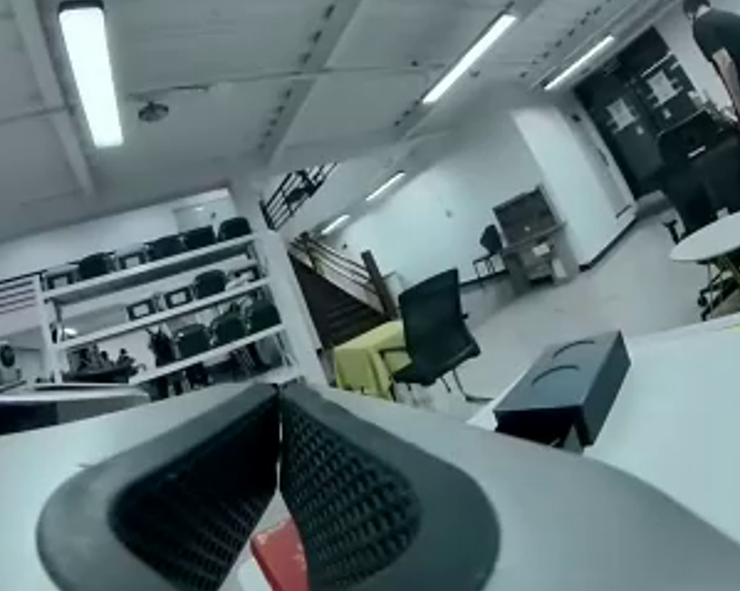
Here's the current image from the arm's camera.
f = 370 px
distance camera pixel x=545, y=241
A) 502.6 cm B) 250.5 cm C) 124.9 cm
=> A
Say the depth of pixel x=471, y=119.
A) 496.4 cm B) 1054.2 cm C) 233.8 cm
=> A
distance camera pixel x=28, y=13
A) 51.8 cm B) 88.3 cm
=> B
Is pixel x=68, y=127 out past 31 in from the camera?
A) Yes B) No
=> A
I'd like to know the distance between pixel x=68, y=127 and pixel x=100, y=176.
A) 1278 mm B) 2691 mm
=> A
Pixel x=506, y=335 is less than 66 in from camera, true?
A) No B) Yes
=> A
